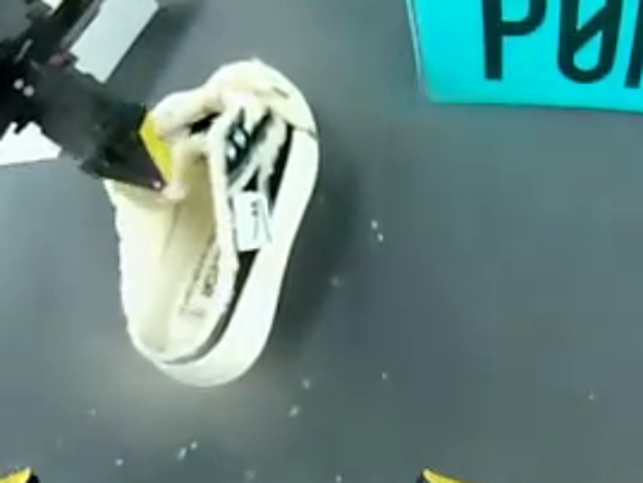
[INFO] 3D dist the spot at pixel (161, 288) to the spot at pixel (562, 51): 330 mm
[INFO] d(the spot at pixel (613, 453), the spot at pixel (190, 27)): 591 mm
[INFO] camera depth of the spot at pixel (388, 156): 376 mm
[INFO] distance from camera to the spot at pixel (613, 453): 227 mm
[INFO] estimated depth of the spot at pixel (586, 448): 232 mm
[INFO] the spot at pixel (190, 27) or the spot at pixel (562, 51) nearer camera: the spot at pixel (562, 51)
